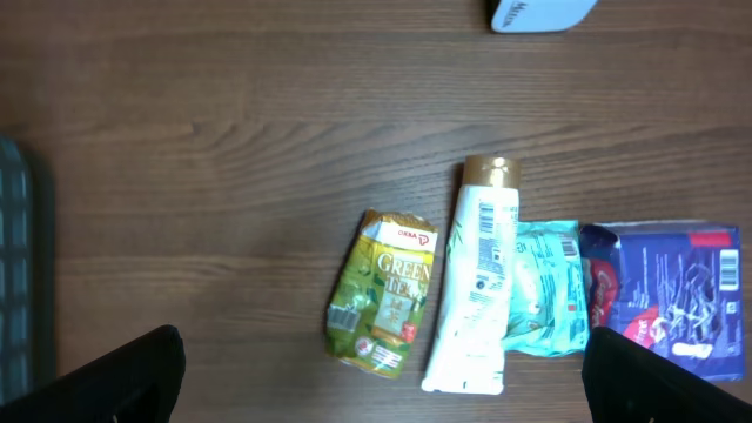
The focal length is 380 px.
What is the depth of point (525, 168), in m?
0.369
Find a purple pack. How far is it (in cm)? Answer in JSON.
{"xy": [662, 266], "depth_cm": 30.7}
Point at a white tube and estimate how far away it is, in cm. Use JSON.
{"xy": [465, 364], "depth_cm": 33.1}
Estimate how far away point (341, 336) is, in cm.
31.2
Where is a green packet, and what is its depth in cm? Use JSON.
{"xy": [546, 327], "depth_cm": 32.2}
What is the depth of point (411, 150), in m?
0.364
